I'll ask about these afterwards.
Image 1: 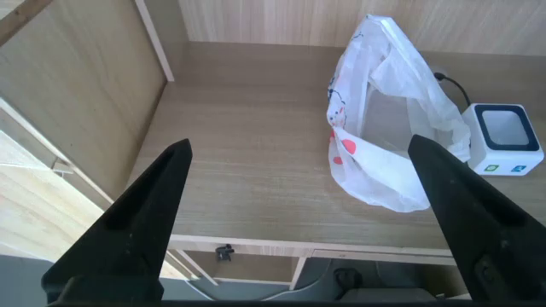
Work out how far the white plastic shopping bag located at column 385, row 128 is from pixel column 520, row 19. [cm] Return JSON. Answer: {"answer_cm": 38.1}
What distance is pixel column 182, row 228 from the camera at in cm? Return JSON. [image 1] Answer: {"answer_cm": 41.8}
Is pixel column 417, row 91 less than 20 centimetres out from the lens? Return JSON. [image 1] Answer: {"answer": false}
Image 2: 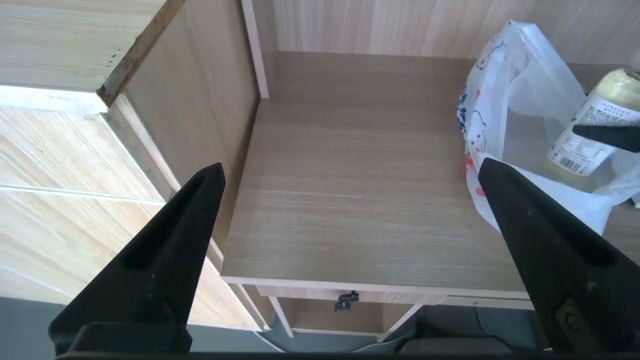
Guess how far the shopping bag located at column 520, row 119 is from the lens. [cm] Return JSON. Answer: {"answer_cm": 55.9}
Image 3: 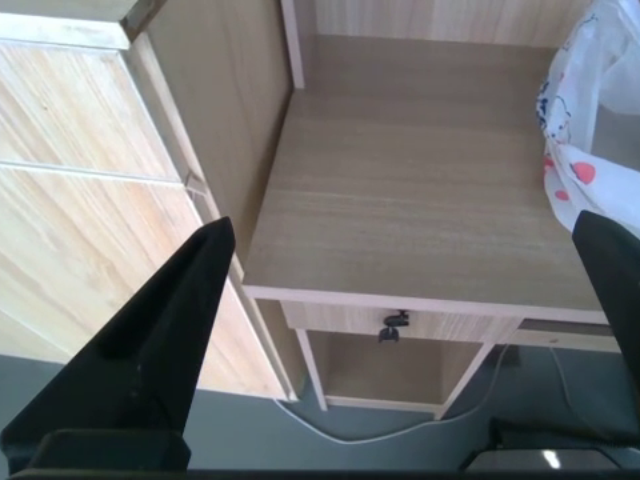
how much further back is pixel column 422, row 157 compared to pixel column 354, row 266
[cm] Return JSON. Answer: {"answer_cm": 8.5}
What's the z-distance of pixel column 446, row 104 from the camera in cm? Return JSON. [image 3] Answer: {"answer_cm": 61.2}
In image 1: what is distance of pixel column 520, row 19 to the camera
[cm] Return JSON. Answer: {"answer_cm": 57.7}
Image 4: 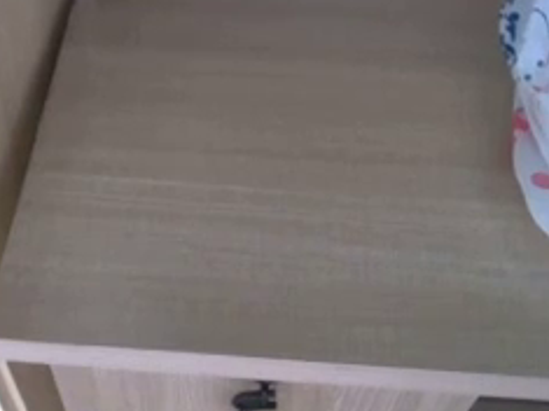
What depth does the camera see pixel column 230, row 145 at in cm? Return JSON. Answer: {"answer_cm": 54.8}
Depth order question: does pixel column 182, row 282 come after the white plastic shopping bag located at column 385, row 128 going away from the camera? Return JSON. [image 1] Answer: {"answer": true}
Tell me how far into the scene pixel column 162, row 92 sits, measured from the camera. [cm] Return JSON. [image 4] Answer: {"answer_cm": 57.6}
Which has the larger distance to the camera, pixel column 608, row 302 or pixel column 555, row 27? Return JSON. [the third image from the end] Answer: {"answer": "pixel column 555, row 27"}
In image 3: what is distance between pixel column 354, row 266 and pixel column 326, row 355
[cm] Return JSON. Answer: {"answer_cm": 50.3}
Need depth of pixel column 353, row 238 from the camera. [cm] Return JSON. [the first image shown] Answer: {"answer_cm": 41.1}
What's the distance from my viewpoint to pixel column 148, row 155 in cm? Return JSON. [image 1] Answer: {"answer_cm": 48.7}
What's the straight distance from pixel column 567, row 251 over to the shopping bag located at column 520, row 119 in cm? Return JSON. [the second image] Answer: {"answer_cm": 56.7}
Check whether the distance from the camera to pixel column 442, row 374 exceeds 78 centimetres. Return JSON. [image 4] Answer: {"answer": false}
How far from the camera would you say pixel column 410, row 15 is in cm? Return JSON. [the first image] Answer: {"answer_cm": 58.2}
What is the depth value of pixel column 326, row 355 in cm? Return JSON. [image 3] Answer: {"answer_cm": 92.3}
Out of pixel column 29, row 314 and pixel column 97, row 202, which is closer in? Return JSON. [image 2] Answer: {"answer": "pixel column 97, row 202"}
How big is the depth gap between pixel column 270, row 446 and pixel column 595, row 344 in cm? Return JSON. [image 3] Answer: {"answer_cm": 49.6}
